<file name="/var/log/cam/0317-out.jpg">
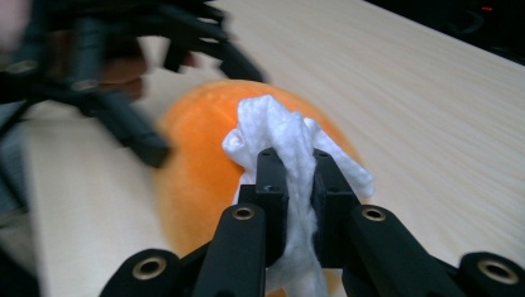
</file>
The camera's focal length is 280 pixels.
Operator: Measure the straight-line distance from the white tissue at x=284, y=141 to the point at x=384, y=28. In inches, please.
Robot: 18.8 inches or so.
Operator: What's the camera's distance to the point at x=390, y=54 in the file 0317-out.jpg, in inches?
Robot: Around 16.0 inches.
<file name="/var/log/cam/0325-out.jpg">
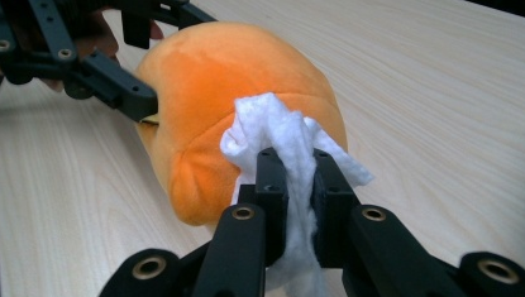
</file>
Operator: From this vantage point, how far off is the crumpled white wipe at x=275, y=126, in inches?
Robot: 3.8 inches, roughly.
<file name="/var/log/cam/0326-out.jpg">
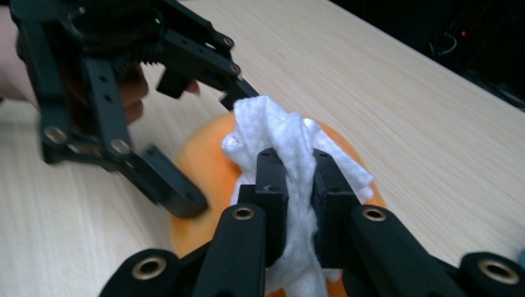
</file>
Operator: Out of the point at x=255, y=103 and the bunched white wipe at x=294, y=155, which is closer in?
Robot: The bunched white wipe at x=294, y=155, by the look of it.
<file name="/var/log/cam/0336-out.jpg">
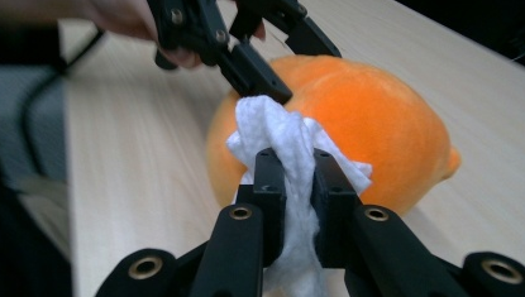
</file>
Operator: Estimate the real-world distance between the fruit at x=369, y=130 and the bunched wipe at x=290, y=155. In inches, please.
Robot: Roughly 1.6 inches in a straight line.
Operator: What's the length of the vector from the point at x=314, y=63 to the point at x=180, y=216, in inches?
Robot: roughly 5.3 inches
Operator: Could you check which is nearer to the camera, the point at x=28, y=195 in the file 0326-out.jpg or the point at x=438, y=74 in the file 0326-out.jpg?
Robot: The point at x=28, y=195 in the file 0326-out.jpg is nearer.
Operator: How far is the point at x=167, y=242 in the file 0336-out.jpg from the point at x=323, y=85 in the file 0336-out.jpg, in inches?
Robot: roughly 5.4 inches
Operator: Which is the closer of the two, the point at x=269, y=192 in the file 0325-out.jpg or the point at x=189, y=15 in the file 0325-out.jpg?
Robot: The point at x=269, y=192 in the file 0325-out.jpg, it seems.
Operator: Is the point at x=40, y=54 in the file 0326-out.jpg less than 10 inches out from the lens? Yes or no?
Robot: Yes.
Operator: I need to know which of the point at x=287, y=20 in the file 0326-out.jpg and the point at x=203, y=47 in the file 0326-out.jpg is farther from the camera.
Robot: the point at x=287, y=20 in the file 0326-out.jpg
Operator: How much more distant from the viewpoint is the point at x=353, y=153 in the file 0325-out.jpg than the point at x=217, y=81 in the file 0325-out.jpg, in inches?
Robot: Something like 3.5 inches.
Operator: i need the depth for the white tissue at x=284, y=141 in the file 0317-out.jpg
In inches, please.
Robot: It's about 3.7 inches away.
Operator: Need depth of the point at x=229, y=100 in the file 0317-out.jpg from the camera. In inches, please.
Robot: I'd say 5.2 inches.
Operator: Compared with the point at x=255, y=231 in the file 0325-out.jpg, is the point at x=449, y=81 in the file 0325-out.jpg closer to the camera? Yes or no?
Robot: No.
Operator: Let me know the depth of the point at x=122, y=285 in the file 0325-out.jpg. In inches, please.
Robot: That's 2.0 inches.
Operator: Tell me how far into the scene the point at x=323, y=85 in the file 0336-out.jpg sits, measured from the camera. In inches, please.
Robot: About 5.0 inches from the camera.
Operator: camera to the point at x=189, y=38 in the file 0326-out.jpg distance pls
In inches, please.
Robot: Looks like 6.9 inches.
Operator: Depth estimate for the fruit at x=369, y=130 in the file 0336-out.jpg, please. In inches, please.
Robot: Estimated at 4.4 inches.
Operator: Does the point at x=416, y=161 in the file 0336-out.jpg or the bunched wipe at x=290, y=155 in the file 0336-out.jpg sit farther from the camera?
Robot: The point at x=416, y=161 in the file 0336-out.jpg, by depth.
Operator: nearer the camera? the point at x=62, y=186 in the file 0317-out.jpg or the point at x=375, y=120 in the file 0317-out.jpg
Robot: The point at x=62, y=186 in the file 0317-out.jpg is closer.
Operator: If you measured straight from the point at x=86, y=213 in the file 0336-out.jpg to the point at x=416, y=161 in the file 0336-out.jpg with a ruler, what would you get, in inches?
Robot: That's roughly 8.0 inches.
